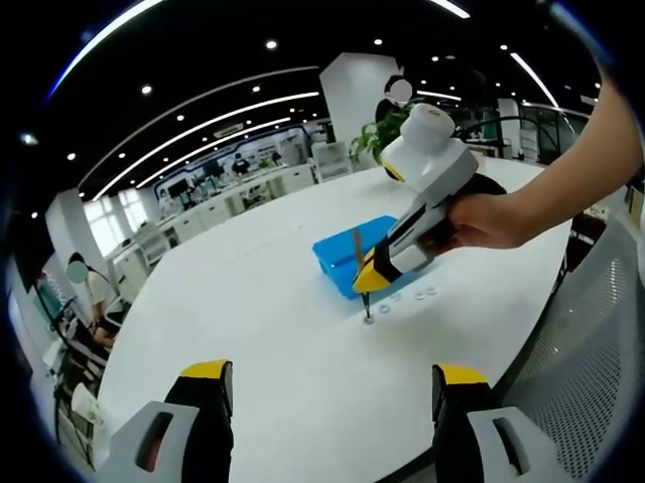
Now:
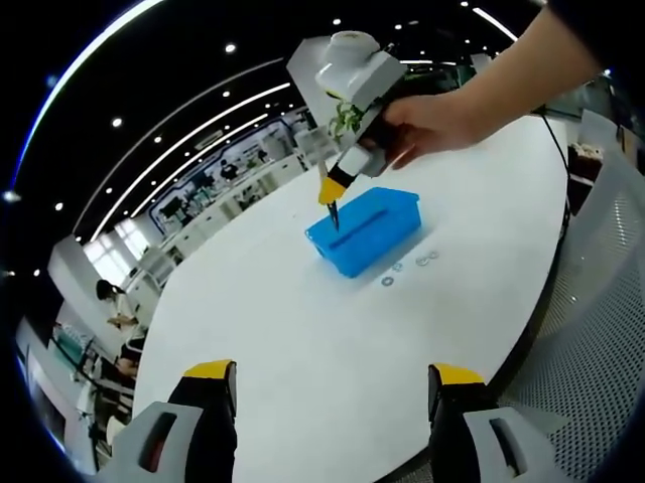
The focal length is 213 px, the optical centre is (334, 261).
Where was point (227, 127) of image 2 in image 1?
[249, 122]
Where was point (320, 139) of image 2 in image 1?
[336, 154]
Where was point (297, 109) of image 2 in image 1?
[320, 119]
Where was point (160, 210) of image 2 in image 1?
[166, 188]
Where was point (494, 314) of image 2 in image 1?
[480, 355]
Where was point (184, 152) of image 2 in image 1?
[202, 137]
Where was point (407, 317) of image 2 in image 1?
[399, 346]
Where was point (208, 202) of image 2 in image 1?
[213, 192]
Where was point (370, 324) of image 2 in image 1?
[362, 347]
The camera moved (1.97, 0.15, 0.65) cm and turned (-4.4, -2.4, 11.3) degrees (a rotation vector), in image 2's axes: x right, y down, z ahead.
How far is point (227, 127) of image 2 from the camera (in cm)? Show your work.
In image 1: (249, 122)
Lens distortion: too large to triangulate
Depth by eye ≈ 384.7 cm
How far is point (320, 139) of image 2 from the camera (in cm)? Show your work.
In image 1: (336, 154)
Lens distortion: too large to triangulate
Depth by eye ≈ 249.8 cm
